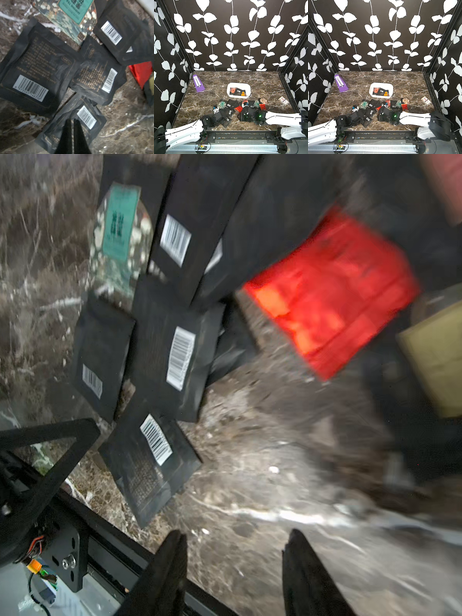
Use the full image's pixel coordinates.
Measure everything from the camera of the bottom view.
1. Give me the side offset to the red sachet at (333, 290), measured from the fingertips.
Just about 4.5 centimetres to the right.
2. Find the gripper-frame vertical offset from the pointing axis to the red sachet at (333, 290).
Around 7.3 centimetres up, I think.
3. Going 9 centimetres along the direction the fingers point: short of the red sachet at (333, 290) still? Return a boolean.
False
